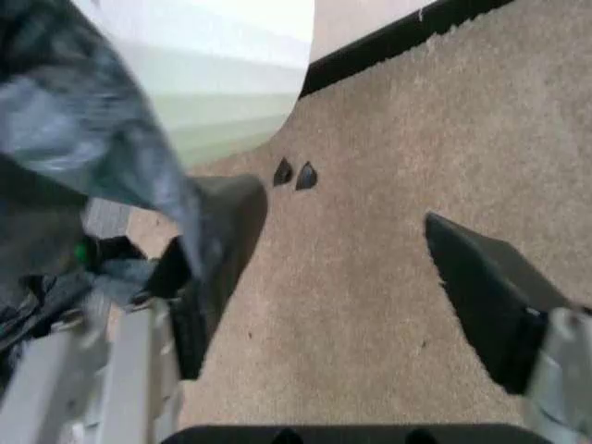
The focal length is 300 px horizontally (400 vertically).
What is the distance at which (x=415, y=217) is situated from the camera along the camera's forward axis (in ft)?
1.510

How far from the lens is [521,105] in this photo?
0.436 metres

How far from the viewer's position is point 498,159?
0.429 metres

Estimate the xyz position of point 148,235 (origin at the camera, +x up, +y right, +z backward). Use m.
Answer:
(-0.022, -0.363, -0.746)

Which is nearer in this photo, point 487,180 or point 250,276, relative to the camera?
point 487,180

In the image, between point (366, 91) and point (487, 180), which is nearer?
point (487, 180)

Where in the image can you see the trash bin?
(222, 82)

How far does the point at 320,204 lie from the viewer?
54.7 centimetres

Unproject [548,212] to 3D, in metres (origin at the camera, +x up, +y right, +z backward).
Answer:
(0.011, 0.330, -0.382)

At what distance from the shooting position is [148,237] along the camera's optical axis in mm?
744

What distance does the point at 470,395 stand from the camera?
0.358m

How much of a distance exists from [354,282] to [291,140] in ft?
0.900

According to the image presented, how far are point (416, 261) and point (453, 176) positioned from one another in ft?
0.379

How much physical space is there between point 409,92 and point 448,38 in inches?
3.87

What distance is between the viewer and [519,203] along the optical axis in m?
0.400

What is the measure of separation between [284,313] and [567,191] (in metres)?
0.416

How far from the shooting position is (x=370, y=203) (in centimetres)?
50.3
